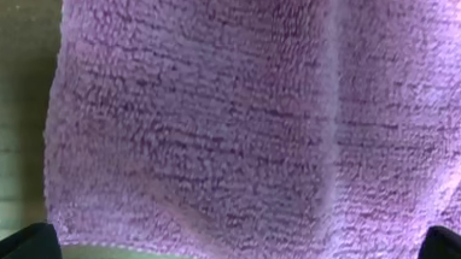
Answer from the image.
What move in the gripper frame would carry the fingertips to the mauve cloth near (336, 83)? right by 34 mm / up by 22 mm / forward by 50 mm
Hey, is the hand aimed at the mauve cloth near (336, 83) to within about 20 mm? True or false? false
